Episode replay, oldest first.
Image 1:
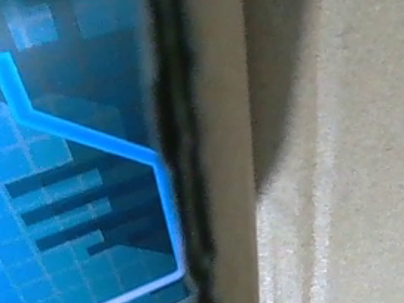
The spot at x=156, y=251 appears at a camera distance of 70 centimeters.
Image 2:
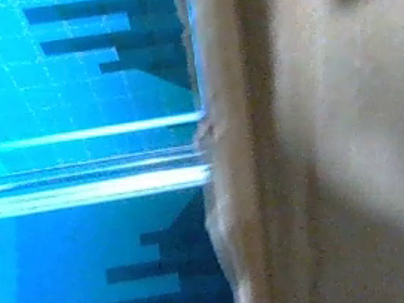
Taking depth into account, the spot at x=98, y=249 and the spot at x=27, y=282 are 9 centimeters apart.
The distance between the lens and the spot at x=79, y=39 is 55 centimeters.
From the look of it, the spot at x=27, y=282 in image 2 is 70 centimeters from the camera.
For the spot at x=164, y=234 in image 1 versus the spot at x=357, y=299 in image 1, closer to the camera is the spot at x=357, y=299 in image 1.
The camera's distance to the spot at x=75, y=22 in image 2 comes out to 53 centimeters.
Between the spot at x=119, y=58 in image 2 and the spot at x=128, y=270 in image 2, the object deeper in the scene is the spot at x=128, y=270 in image 2.
